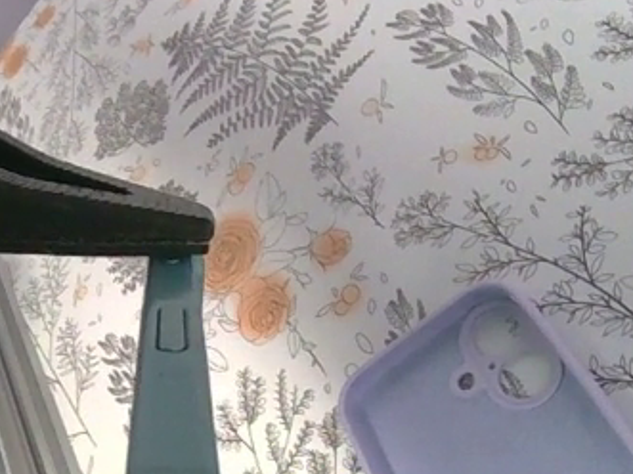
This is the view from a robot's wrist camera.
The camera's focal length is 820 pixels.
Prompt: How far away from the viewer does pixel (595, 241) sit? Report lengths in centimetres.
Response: 28.6 cm

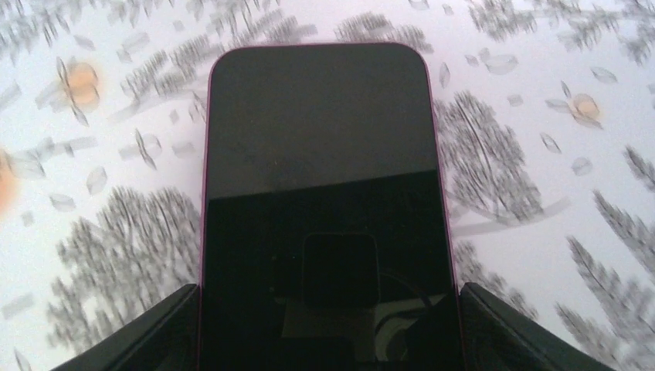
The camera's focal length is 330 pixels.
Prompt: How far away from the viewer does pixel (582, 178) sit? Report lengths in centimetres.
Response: 10.7 cm

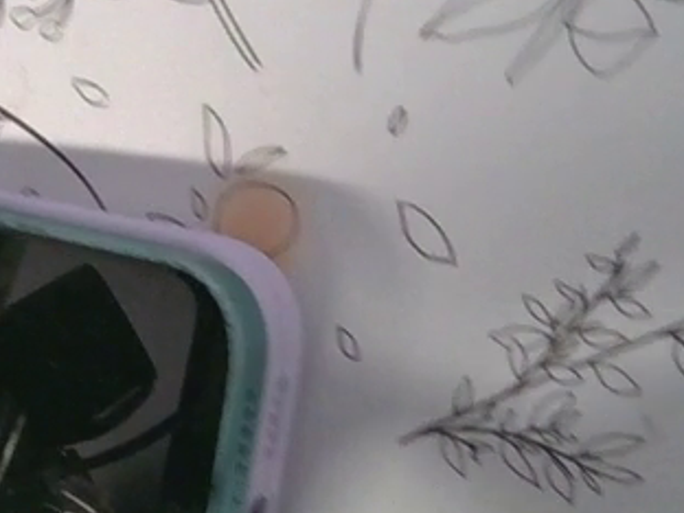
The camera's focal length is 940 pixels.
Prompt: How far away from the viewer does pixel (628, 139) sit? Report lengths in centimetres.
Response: 11.6 cm

